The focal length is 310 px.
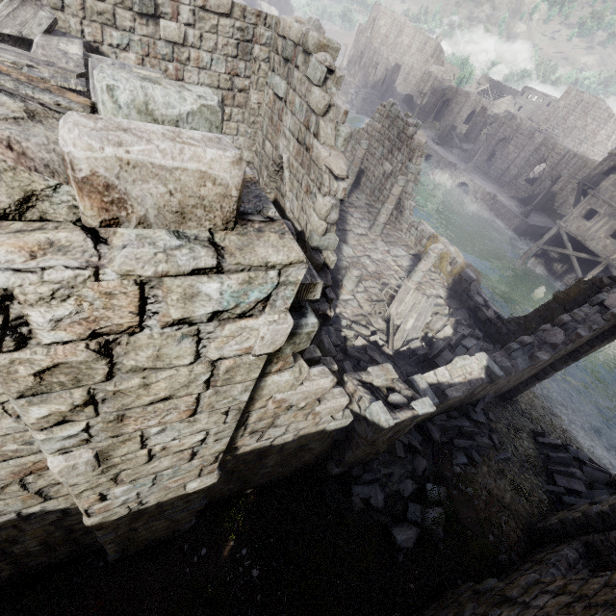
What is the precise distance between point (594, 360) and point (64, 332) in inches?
1152

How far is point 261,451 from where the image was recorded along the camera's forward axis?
16.4 feet

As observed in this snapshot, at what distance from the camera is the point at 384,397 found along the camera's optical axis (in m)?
6.61

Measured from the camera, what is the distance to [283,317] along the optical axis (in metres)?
1.76

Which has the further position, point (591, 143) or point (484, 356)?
point (591, 143)

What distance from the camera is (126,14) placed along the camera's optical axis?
24.3 ft

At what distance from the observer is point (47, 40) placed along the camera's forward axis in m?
5.38

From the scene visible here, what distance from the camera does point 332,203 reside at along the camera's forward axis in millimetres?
7543

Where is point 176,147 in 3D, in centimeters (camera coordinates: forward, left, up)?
(115, 49, 60)

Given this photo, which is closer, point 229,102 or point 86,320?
point 86,320

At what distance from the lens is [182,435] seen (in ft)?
8.04

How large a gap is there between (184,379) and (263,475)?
5461 millimetres

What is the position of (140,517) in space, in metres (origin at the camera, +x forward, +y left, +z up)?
(3.85, 2.10, -2.61)

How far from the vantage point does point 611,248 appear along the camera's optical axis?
23.3 meters

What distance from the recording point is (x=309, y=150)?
771 centimetres

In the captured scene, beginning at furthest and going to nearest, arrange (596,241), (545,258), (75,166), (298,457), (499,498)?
(545,258) > (596,241) > (499,498) > (298,457) > (75,166)

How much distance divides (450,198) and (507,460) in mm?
33626

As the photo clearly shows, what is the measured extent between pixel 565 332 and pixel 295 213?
8864 mm

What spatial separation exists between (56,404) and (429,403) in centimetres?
619

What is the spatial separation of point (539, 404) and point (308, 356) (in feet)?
52.7

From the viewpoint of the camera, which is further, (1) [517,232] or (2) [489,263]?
(1) [517,232]

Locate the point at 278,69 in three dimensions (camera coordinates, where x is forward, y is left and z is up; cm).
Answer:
(863, 82, 668)

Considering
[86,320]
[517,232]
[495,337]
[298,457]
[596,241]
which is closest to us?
[86,320]
